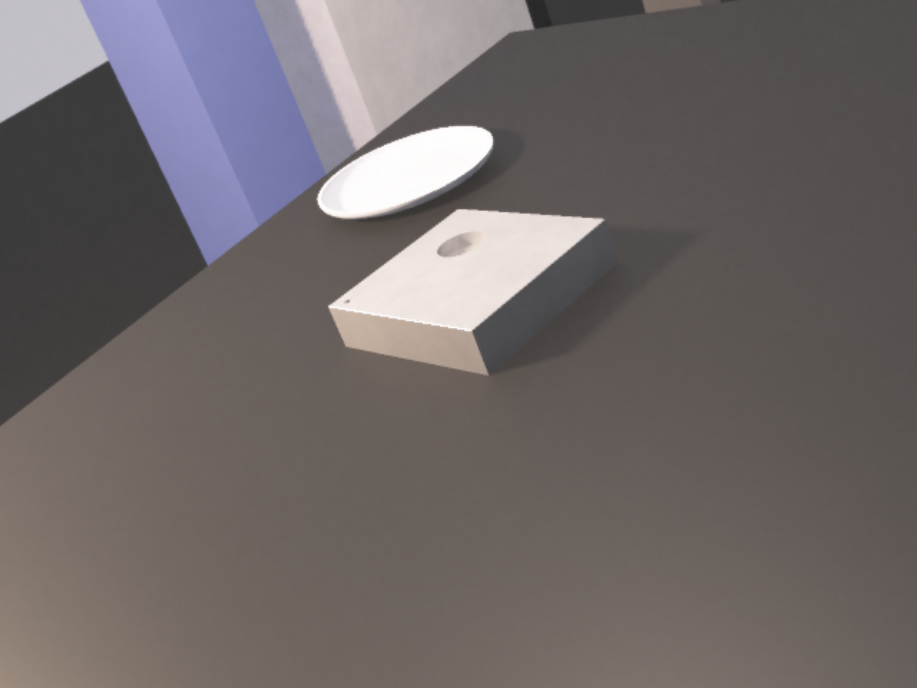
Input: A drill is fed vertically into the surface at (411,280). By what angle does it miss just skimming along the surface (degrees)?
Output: approximately 90 deg
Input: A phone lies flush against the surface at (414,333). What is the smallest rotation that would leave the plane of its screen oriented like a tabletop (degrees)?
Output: approximately 90 deg
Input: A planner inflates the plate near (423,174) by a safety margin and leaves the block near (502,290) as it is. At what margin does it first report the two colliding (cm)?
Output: approximately 12.0cm
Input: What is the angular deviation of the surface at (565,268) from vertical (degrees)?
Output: approximately 0 deg
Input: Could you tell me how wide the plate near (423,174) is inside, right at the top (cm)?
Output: approximately 18.3cm
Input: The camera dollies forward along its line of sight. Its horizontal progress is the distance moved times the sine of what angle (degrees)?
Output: approximately 63 deg
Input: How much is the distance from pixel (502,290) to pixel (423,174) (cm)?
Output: approximately 40.1cm
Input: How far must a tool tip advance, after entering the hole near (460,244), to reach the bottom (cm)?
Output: approximately 1.2cm
